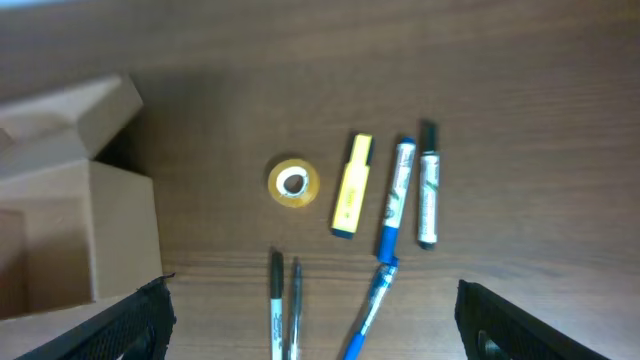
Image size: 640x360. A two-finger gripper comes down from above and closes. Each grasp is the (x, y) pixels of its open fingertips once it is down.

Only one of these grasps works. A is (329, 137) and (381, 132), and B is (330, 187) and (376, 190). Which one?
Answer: B

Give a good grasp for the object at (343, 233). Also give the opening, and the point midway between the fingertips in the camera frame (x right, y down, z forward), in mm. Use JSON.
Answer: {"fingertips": [[334, 183], [373, 192]], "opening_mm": 46, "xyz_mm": [41, 10, 369]}

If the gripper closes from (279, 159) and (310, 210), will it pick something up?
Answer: Yes

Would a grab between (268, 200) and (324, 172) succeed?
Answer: Yes

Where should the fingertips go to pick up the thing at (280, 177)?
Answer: [[275, 210], [314, 158]]

